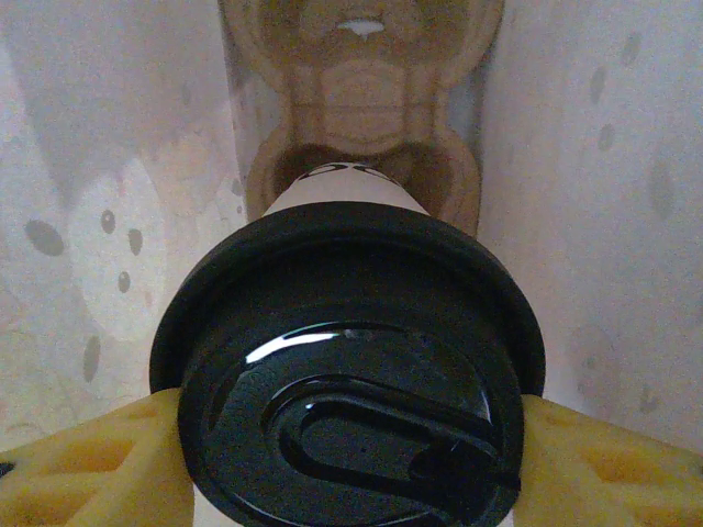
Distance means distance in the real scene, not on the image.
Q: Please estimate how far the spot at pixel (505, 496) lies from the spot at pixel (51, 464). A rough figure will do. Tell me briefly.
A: My estimate is 8 cm.
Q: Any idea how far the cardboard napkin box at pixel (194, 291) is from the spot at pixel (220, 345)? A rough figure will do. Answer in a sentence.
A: The camera can't see the cardboard napkin box from here.
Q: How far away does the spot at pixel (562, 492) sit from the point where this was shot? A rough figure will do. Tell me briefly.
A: The camera is 7 cm from the spot at pixel (562, 492).
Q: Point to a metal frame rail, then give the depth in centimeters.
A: I'd need a view that shows the metal frame rail, and this one doesn't.
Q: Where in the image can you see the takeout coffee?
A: (352, 331)
